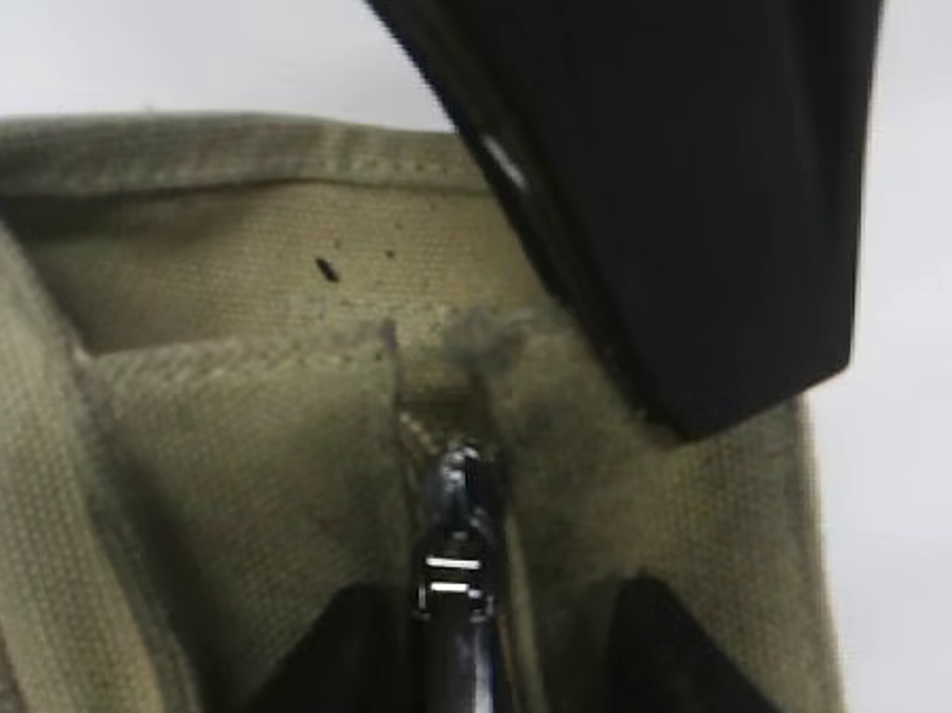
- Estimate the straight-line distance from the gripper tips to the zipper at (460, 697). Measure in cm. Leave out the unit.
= 1.0
